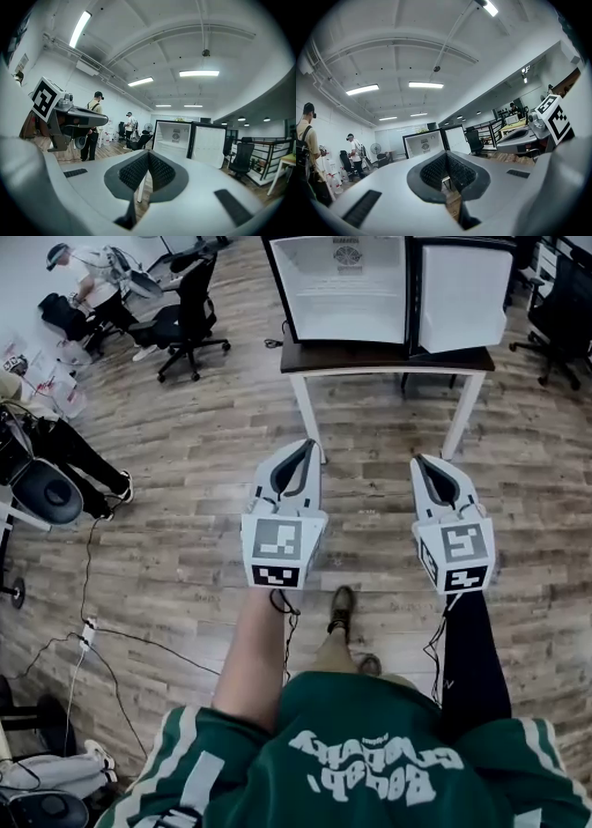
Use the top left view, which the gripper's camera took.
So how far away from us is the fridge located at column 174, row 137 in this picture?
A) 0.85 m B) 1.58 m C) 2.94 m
A) 0.85 m
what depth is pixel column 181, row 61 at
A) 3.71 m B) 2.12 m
B) 2.12 m
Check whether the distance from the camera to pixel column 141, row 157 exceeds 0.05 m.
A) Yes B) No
A) Yes
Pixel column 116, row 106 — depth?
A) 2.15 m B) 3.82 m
B) 3.82 m
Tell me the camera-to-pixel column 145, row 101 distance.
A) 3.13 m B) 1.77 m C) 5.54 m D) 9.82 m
C) 5.54 m
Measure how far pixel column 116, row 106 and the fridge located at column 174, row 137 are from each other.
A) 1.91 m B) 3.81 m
B) 3.81 m
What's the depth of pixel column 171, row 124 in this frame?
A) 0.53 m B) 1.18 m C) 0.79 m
C) 0.79 m
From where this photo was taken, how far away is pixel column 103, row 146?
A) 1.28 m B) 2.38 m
B) 2.38 m
